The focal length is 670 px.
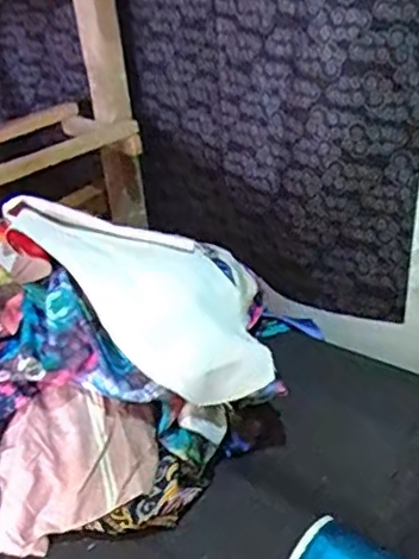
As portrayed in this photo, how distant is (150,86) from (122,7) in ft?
0.421

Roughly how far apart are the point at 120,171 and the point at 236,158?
222 millimetres

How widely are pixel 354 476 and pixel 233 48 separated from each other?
641mm

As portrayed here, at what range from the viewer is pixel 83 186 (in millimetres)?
1306

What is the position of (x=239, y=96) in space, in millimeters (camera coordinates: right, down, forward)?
(43, -262, 1017)

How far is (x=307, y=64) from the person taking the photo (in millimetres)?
893

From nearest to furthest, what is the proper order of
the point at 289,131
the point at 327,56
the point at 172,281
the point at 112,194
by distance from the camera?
the point at 172,281, the point at 327,56, the point at 289,131, the point at 112,194

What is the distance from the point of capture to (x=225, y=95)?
3.432 feet

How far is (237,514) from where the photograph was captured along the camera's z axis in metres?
0.612

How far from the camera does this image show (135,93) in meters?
1.199

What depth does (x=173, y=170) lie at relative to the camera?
125.8 centimetres

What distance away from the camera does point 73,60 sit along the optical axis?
4.545 ft

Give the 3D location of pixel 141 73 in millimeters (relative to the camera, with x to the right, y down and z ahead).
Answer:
(-119, -352, 1210)

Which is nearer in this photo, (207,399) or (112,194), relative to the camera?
(207,399)

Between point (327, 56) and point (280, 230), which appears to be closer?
point (327, 56)

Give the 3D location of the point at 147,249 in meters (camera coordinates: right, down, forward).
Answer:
(-0.071, -0.033, 0.772)

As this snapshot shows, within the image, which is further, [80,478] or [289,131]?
[289,131]

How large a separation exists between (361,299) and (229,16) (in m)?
0.437

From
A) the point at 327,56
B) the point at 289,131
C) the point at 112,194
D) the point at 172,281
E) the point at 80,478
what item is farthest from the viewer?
the point at 112,194

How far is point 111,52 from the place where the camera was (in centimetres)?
113.2

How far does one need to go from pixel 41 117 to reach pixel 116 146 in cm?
15.8

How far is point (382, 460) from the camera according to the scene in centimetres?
67.0

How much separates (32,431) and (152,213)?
2.306 feet
